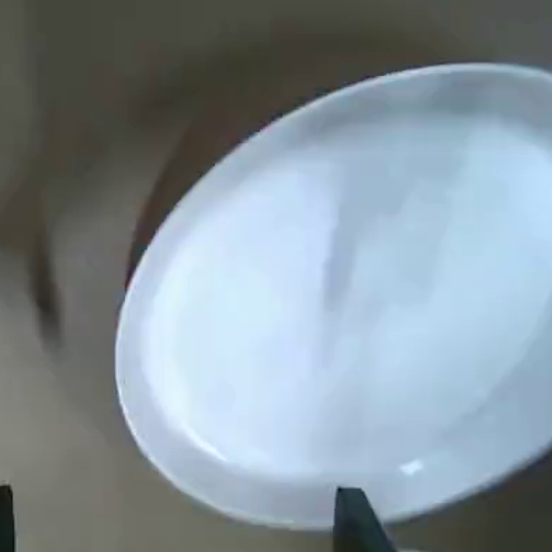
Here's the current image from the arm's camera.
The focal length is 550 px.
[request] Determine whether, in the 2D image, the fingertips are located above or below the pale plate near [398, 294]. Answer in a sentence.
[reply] In the 2D image, the fingertips are below the pale plate near [398, 294].
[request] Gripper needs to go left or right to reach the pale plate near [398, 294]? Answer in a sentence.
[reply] With the gripper as reference, the pale plate sits to the right.
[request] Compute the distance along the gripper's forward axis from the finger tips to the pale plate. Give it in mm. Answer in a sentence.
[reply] To be level with the pale plate, the gripper must still advance 48 mm.
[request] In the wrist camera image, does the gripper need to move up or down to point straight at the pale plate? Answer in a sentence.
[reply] To line up on the pale plate, the camera view shows the gripper should go up.
